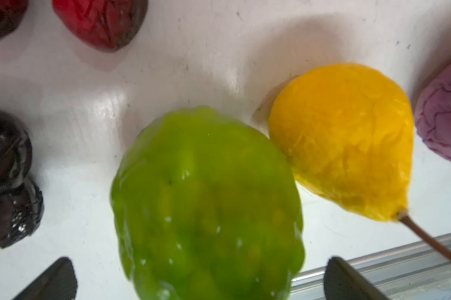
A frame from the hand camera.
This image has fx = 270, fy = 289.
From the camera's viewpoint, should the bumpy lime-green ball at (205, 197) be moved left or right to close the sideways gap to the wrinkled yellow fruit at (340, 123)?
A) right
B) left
A)
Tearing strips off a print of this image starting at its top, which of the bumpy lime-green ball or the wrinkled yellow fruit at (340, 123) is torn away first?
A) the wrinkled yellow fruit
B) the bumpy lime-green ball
A)
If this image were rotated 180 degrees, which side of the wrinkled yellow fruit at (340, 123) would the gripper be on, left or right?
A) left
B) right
B)
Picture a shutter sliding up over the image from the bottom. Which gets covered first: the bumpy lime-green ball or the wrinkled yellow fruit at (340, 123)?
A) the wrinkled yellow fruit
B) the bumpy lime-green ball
B)
